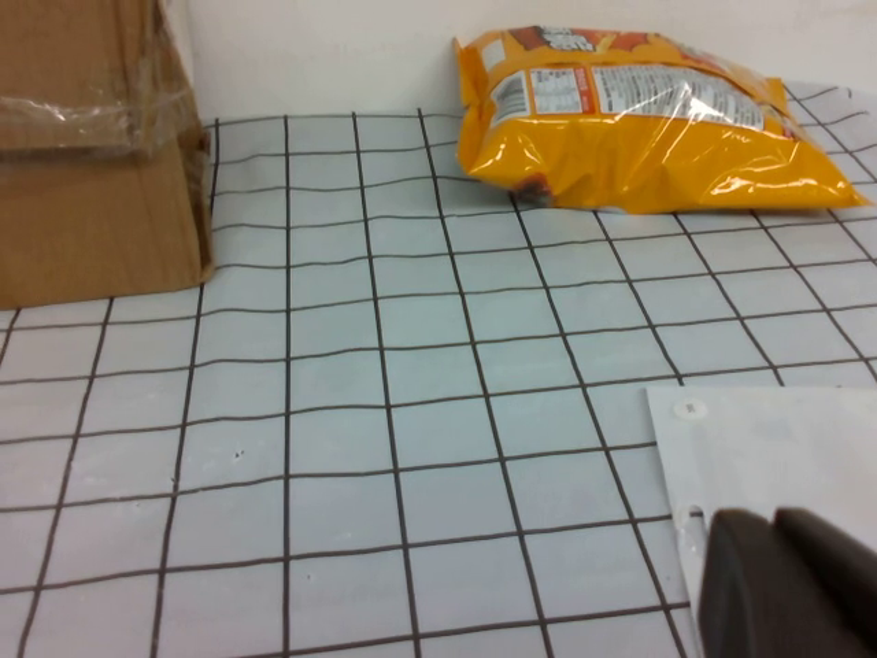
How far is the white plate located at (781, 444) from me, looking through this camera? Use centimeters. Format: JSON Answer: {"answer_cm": 39.8}
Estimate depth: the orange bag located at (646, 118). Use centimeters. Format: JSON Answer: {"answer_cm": 50.4}
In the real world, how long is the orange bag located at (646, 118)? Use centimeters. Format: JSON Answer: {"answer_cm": 22.1}
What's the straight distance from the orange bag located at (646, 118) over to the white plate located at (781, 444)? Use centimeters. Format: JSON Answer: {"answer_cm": 21.6}
